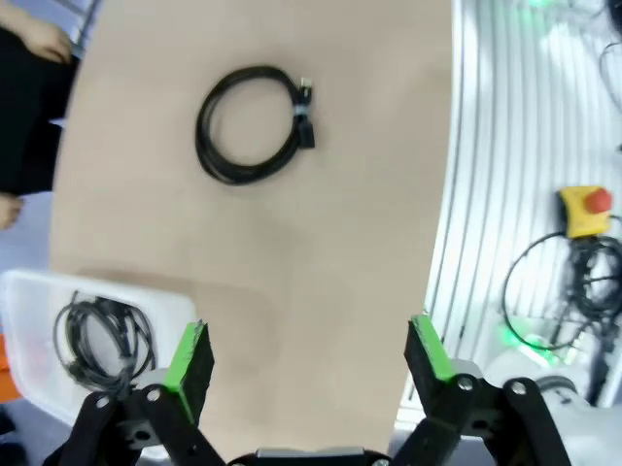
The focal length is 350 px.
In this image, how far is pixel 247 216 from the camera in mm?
433

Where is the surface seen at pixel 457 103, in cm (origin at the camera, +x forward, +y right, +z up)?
(52.2, 24.6, 22.7)

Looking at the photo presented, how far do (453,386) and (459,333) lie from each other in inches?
19.83

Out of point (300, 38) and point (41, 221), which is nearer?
point (300, 38)

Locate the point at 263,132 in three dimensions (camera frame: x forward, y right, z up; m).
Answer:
(0.426, -0.058, 0.134)

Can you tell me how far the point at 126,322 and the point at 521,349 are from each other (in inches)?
24.01

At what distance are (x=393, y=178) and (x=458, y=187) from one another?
0.617 feet

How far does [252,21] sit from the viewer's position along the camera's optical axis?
424mm

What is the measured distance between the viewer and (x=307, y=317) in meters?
0.43

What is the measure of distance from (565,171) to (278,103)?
19.50 inches

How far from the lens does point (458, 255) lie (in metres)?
0.53

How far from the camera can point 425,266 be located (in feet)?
1.32

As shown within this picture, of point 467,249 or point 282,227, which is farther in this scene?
point 467,249

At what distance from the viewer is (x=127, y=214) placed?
18.17 inches

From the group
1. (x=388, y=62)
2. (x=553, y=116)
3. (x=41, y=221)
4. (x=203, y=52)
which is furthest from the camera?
(x=41, y=221)

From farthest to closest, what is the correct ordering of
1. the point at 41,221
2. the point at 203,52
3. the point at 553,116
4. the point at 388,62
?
the point at 41,221 → the point at 553,116 → the point at 203,52 → the point at 388,62

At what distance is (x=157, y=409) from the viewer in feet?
0.28

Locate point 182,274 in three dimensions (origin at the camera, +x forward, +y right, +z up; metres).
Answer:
(0.450, -0.171, -0.047)

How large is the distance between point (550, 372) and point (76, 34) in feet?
8.01

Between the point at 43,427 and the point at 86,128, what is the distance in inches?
93.89

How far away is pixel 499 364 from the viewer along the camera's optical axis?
19.99 inches

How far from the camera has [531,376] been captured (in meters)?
0.42

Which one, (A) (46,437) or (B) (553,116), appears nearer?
(B) (553,116)
